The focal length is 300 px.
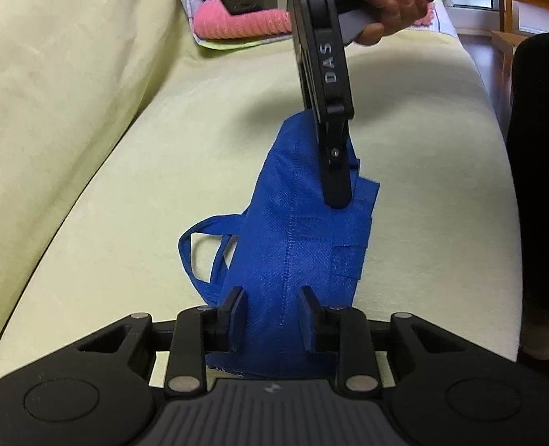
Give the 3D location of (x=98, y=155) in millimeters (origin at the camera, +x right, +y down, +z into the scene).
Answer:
(-294, -114, 429)

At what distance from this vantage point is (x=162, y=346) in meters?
0.093

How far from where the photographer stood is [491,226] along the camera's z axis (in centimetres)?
17.8

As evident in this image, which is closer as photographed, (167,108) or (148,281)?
(148,281)

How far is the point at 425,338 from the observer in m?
0.079

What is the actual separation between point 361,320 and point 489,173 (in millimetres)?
203

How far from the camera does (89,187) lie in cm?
40.9

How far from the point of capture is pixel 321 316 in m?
0.107

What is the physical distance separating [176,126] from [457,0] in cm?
191.5

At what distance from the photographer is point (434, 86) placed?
293 mm

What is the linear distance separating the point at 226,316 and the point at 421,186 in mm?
187

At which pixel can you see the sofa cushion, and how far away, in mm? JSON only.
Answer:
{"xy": [153, 164], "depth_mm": 368}

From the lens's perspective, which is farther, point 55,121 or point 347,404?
point 55,121

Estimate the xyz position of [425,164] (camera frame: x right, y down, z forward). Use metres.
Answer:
(0.130, -0.051, 0.229)

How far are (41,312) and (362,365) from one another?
1.331 ft

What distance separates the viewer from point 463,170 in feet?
0.700

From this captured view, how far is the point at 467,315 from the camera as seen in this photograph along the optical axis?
0.497 feet

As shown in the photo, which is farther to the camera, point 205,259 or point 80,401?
point 205,259

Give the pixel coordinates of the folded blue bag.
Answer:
(298, 228)
